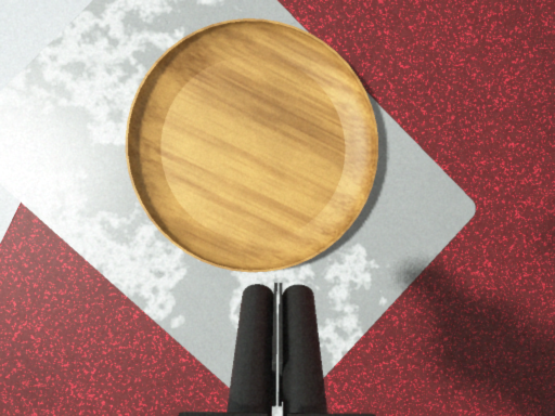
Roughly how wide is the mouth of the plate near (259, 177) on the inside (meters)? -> 0.20 m
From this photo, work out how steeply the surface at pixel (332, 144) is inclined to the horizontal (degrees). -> 0°
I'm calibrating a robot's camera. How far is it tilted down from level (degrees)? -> 85°
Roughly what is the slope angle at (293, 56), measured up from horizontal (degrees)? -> 22°
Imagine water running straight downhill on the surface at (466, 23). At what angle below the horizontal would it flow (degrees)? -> 0°
